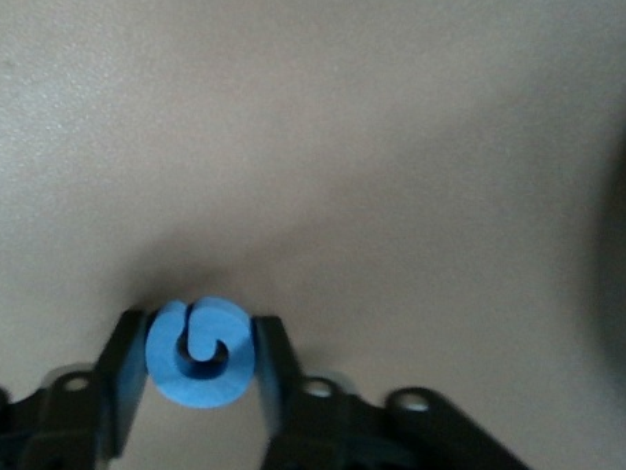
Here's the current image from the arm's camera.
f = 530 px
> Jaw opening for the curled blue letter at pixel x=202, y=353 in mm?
30 millimetres
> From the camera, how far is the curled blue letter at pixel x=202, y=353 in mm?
148 millimetres
